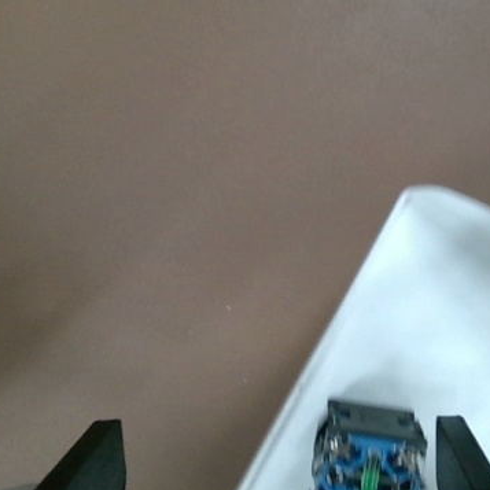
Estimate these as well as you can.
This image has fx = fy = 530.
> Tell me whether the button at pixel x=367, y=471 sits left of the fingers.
no
